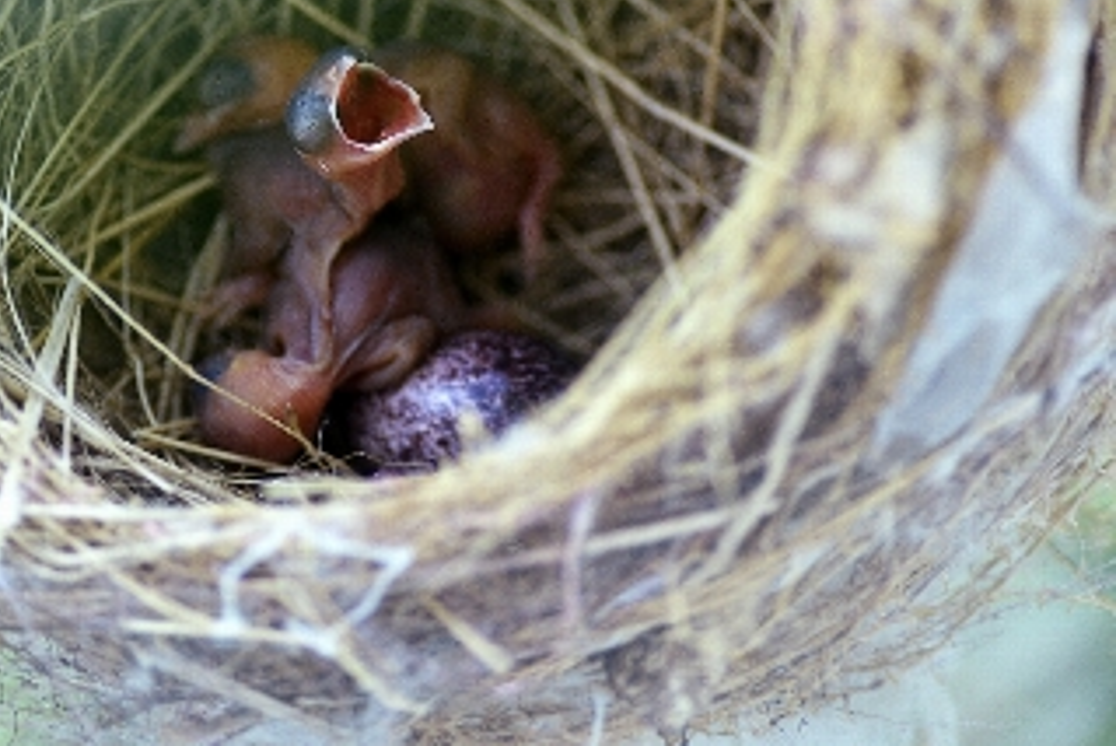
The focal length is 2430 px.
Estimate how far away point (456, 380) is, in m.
0.187
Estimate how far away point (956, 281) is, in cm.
14.2
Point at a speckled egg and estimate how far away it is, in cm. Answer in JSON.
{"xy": [446, 401], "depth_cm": 18.6}
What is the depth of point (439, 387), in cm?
18.8
